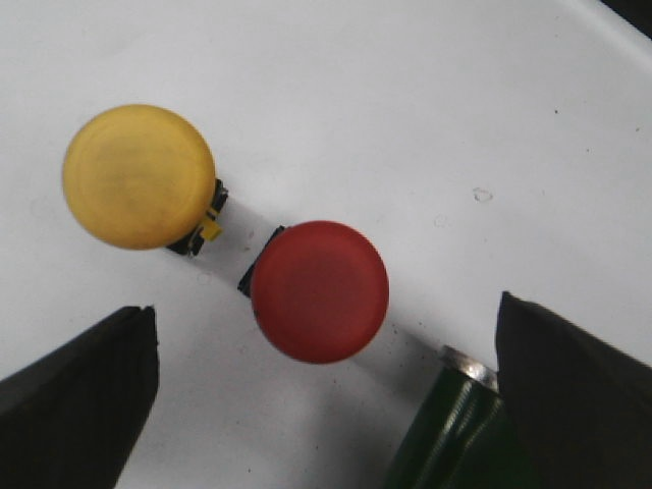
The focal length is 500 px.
1. distance from camera to the red button at (320,284) (centimetres)? Just the number.
13.8
2. Determine whether the red button at (320,284) is narrower than 9.2 cm. (yes/no)
Yes
3. In this picture, how far from the camera is the yellow button at (139,167) (centimetres)? Just the number.
13.2
4. Straight-line distance, the yellow button at (139,167) to the red button at (320,284) (centimetres)? Just the number.
5.7
